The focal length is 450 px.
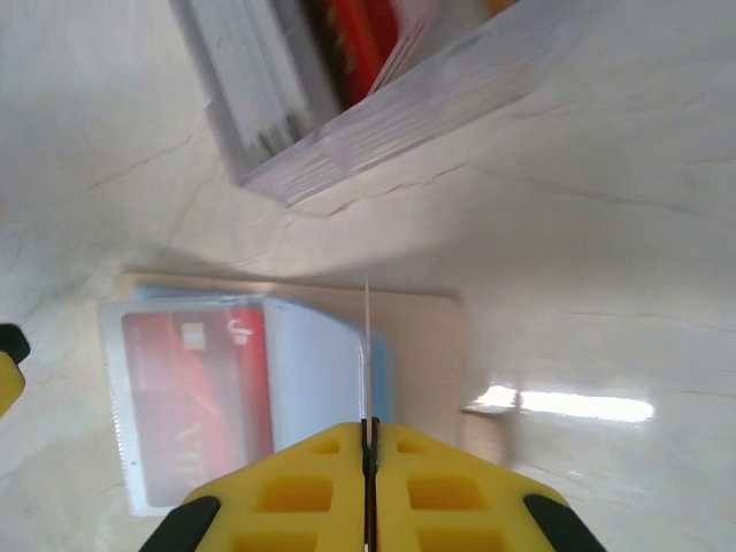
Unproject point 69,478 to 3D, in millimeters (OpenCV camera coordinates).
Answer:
(-177, 121, 270)

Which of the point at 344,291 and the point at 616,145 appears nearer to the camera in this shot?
the point at 616,145

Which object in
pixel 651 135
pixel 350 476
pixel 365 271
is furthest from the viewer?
pixel 365 271

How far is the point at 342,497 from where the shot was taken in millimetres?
63

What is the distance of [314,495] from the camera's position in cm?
7.1

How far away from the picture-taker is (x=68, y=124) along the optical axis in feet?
0.678

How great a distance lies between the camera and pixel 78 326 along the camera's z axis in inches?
9.22

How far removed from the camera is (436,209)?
147mm

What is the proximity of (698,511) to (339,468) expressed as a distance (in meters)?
0.128

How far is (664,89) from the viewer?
0.116 metres

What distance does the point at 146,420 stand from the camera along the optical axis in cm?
19.1

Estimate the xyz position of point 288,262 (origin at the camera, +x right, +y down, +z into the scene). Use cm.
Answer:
(-2.9, -0.6, 17.4)

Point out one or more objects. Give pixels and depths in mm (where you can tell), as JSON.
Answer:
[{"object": "thin pale credit card", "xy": [366, 346]}, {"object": "red card", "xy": [197, 392], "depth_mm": 185}]

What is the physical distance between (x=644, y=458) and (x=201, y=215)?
0.180m

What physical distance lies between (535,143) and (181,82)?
135 mm

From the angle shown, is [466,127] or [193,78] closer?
[466,127]

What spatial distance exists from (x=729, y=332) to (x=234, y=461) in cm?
17.9

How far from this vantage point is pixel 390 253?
15.6 cm
